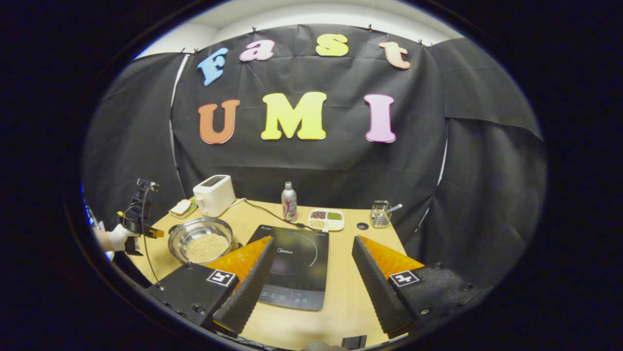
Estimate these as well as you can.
Estimate depth: pixel [201, 244]. Give it in centimeters. Just the number.

41.8

Pixel [362, 242] and pixel [413, 168]: which is further from the camera?

pixel [413, 168]

Is pixel [362, 272] nearer the camera than pixel [359, 147] is? Yes or no?

yes

the depth at pixel [360, 127] (centimeters)? Just the number.

73.5

Distance from pixel [359, 147] to pixel [362, 272] (centimeters)? Just the number.

74.1

depth of pixel [381, 134]
Give it in centimeters. Just the number.

72.6

Now find how far pixel [413, 168] is from pixel [381, 134]. Give it in centimeters. Just the number.

28.4

